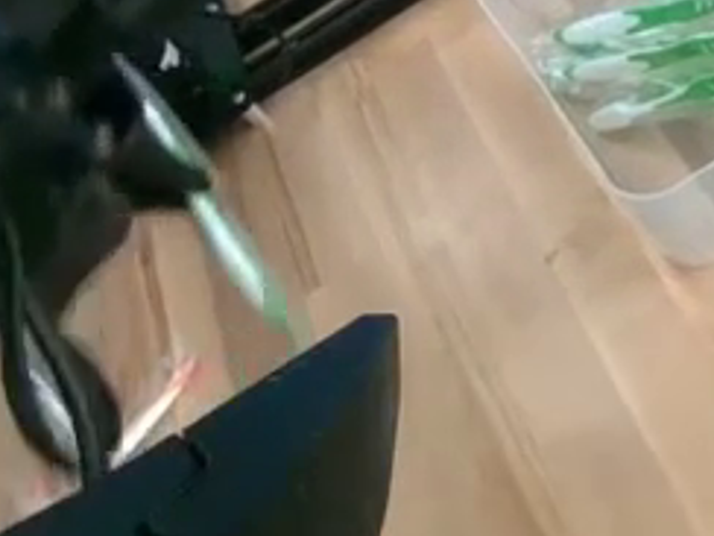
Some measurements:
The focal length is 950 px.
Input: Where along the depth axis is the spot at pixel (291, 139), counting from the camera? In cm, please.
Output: Approximately 63.8 cm
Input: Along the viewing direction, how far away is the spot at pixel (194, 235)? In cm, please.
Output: Approximately 64.0 cm
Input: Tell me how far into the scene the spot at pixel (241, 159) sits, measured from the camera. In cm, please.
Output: Approximately 65.3 cm
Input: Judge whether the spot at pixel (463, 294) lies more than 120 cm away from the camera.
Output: No
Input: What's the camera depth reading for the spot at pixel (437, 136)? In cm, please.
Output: Approximately 57.2 cm
